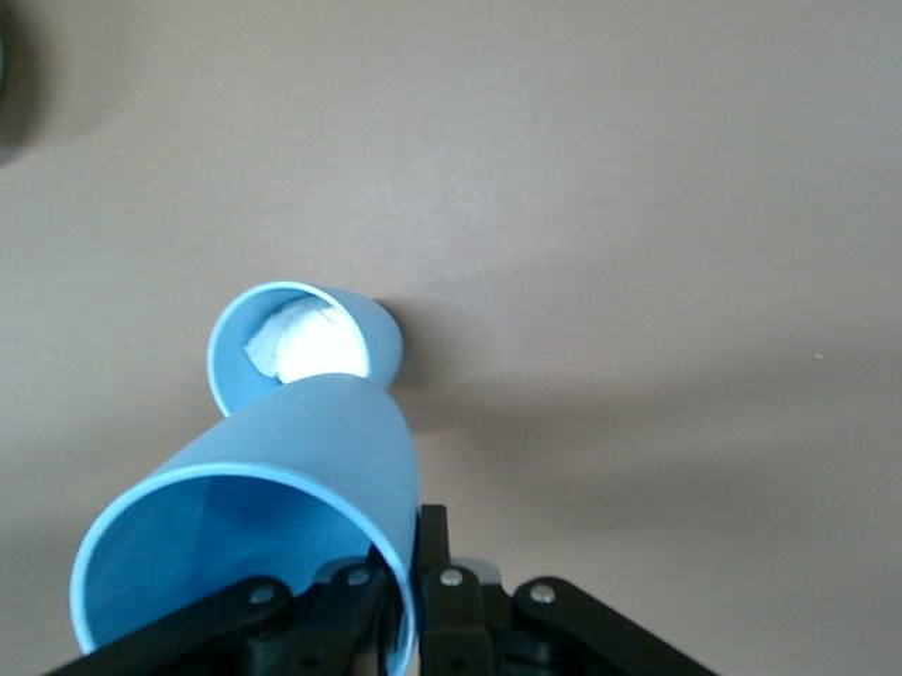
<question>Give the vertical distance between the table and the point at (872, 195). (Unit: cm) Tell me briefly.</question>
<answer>It's 0.0 centimetres up.</answer>
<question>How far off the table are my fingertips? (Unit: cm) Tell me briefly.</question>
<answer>The drop is 17.4 centimetres.</answer>
